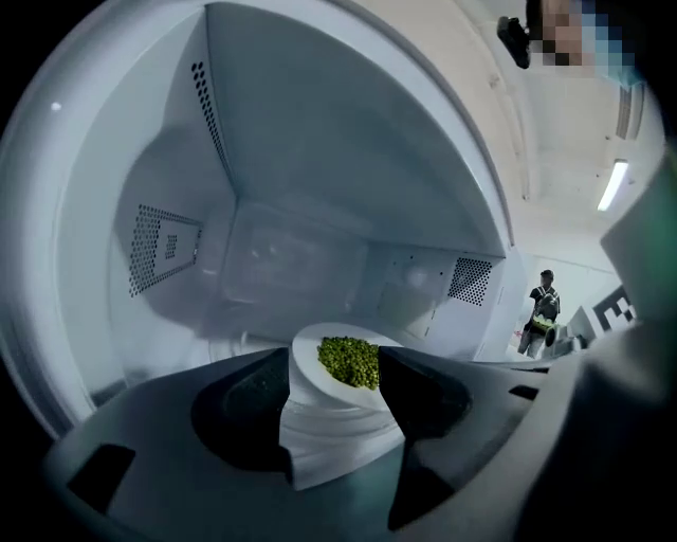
From where the picture was taken, the spot at pixel (225, 170) is about 11cm away.
From where the picture was taken, the white plate @ (309, 357) is about 14cm away.
From where the picture was taken, the spot at pixel (316, 281) is about 33cm away.
From where the picture was taken, the spot at pixel (406, 186) is about 10cm away.
From where the picture was taken, the spot at pixel (285, 295) is about 31cm away.
